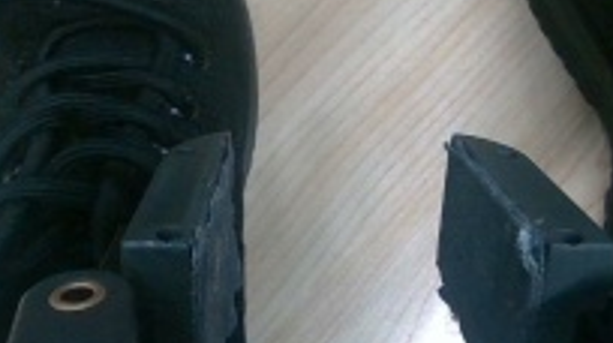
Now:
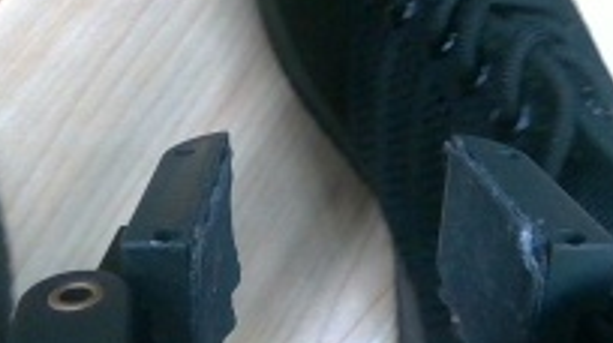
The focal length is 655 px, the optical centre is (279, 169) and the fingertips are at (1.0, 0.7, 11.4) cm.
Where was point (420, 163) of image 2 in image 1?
out of view
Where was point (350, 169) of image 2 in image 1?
[577, 89]
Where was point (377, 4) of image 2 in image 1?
out of view
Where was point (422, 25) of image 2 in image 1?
out of view
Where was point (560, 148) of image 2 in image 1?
out of view
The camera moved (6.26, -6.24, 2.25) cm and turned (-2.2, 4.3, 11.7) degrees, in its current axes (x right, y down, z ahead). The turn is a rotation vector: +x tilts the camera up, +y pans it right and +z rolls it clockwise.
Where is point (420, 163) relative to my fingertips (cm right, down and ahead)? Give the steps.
Match in image 1: out of view, so can't triangulate
Depth ≈ 16.8 cm
Right of the camera = (x - centre x) × depth / focal length = (420 - 279) × 16.8 / 655 = 3.6 cm
Down from the camera = (y - centre y) × depth / focal length = (163 - 169) × 16.8 / 655 = -0.2 cm
From the fingertips = (right, down, depth) - fingertips = (3.6, -0.2, 16.8) - (1.0, 0.7, 11.4) = (2.6, -0.9, 5.4) cm
Is that point where the fingertips would close? no
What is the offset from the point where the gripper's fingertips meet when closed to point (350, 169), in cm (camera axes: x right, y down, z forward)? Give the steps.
Match in image 1: (577, 89)
Lens distortion: small
With the camera's turn undone = (577, 89) rotated by (2.2, -4.3, -11.7) degrees = (498, 14)
Shift in y = 14 - 169 = -155 px
Pixels from centre = 14 - 169 = -155 px
Depth = (focal length × move down - pixels from centre × move ahead) / shift = (655 × (-6.24) - (-155) × 2.25) / (-155) = (-4087.2 - (-348.75)) / (-155) = -3738.45 / (-155) = 24.1 cm
Right of the camera = (x - centre x) × depth / focal length = (350 - 279) × 24.1 / 655 = 2.6 cm
Down from the camera = (y - centre y) × depth / focal length = (169 - 169) × 24.1 / 655 = 0.0 cm
From the fingertips = (right, down, depth) - fingertips = (2.6, 0.0, 24.1) - (1.0, 0.7, 11.4) = (1.6, -0.7, 12.7) cm
Is that point where the fingertips would close? no
